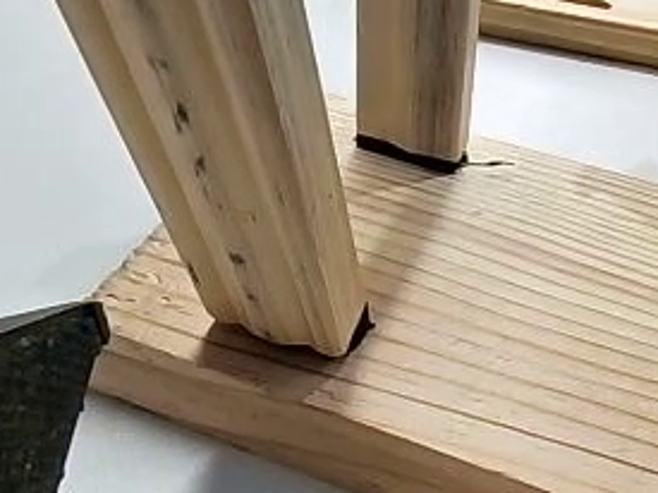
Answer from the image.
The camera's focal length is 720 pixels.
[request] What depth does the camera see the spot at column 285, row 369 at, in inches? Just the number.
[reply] 6.6
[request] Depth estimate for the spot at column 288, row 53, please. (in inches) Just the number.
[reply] 4.8
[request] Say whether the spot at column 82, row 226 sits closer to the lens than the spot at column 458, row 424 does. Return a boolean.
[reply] False
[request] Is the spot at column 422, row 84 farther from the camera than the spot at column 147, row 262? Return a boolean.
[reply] True
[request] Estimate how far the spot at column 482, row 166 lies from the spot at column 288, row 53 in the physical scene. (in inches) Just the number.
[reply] 5.2
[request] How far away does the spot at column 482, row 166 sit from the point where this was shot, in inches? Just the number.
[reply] 9.4
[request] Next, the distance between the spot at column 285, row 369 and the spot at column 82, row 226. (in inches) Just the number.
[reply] 4.3
